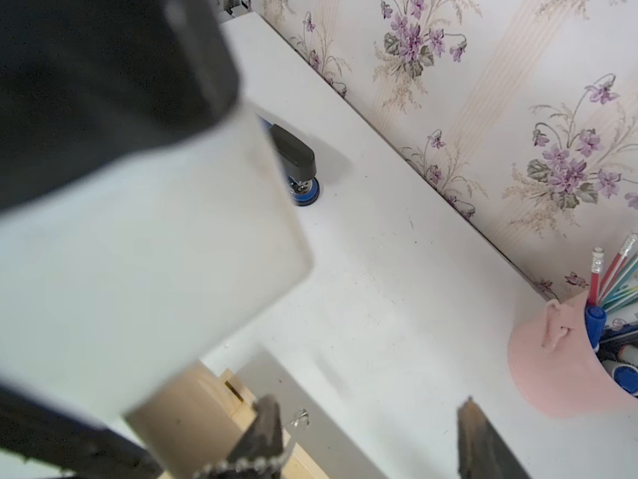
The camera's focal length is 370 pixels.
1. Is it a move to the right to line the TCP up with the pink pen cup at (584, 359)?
Yes
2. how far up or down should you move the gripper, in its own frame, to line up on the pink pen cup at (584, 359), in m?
Down by 0.133 m
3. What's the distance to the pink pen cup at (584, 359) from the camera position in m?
0.284 m
